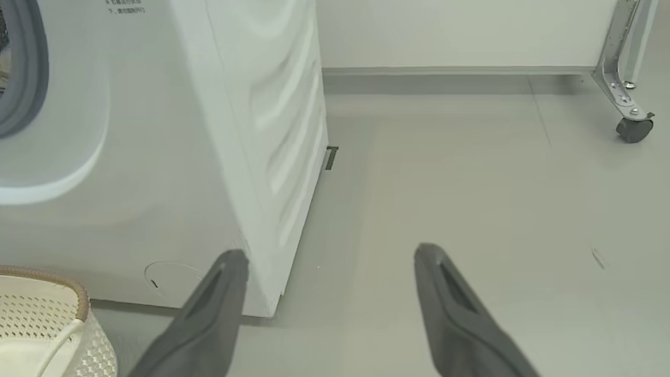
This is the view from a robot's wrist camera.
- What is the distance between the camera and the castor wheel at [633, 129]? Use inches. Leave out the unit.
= 32.3
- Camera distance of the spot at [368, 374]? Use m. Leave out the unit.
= 0.534
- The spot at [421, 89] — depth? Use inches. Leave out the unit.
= 40.7
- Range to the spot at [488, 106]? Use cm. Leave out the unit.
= 95.7
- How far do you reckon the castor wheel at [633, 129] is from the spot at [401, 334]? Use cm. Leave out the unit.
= 63.5
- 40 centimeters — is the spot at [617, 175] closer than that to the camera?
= Nope.
